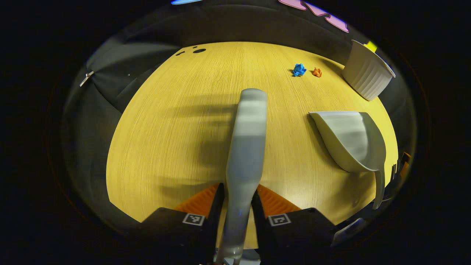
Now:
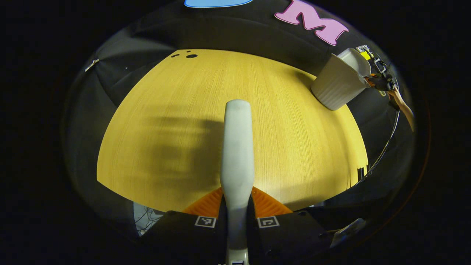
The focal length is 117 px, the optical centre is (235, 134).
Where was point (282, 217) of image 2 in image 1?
on the gripper
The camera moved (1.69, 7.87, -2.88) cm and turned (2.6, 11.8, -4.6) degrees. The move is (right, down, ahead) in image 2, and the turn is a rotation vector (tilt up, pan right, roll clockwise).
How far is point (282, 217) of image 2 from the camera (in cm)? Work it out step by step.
Same point in image 1: it moves with the camera, so can't triangulate
Depth ≈ 6.4 cm
